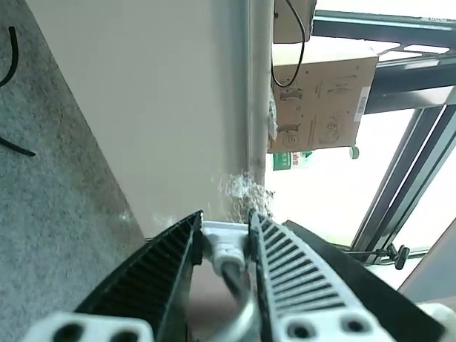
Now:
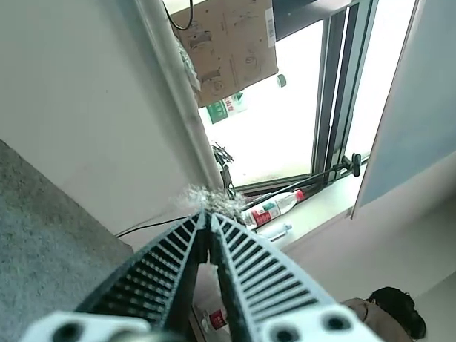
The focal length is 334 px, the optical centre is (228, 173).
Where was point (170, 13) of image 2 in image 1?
[275, 65]
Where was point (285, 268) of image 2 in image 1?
on the gripper
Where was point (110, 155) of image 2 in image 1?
[171, 168]
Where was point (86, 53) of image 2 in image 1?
[186, 77]
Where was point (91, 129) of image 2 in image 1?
[164, 141]
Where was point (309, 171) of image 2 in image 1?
[349, 244]
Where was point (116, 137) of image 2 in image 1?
[182, 154]
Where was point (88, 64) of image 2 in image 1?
[184, 86]
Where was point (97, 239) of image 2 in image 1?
[130, 238]
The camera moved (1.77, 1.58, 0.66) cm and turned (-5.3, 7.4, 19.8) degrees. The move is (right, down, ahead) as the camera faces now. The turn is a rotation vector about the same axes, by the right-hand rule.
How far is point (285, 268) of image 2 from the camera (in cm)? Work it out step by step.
Match in image 1: it moves with the camera, so can't triangulate
Depth ≈ 9.6 cm
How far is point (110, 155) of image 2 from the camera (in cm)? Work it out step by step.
Match in image 1: (171, 168)
Lens distortion: small
Corrected for the turn = (171, 168) rotated by (5.3, -7.4, -19.8) degrees = (122, 165)
Shift in x = 122 − 110 = 12 px
Pixels from centre = 122 − 228 = -106 px
Depth = (focal length × move right − pixels from centre × move ahead) ÷ shift = (334 × 1.77 − (-106) × 0.66) ÷ 12 = (591.18 − (-69.96)) ÷ 12 = 661.14 ÷ 12 = 55.1 cm
